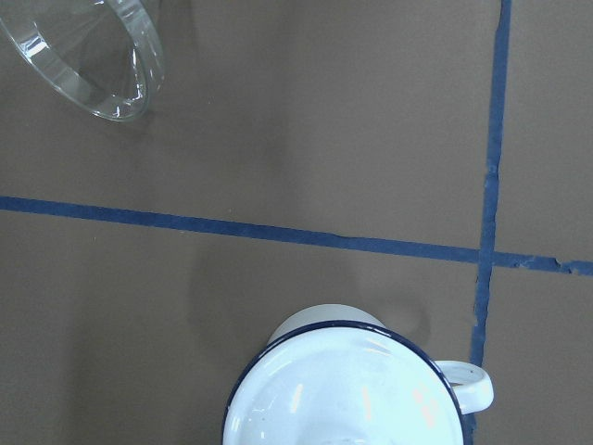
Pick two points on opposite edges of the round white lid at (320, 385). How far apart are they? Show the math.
Physical span ≈ 9.2 cm
Opposite edges: (238, 385), (447, 385)
Apparent span = 447 - 238 = 209 px
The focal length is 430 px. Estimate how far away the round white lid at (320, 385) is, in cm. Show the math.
Distance = focal length × physical span / apparent span = 430 × 9.2 / 209 = 18.9 cm
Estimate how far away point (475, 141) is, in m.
0.297
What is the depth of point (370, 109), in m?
0.301
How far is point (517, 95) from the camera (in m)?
0.297
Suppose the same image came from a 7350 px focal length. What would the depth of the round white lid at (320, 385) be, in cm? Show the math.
Distance = focal length × physical span / apparent span = 7350 × 9.2 / 209 = 323.5 cm
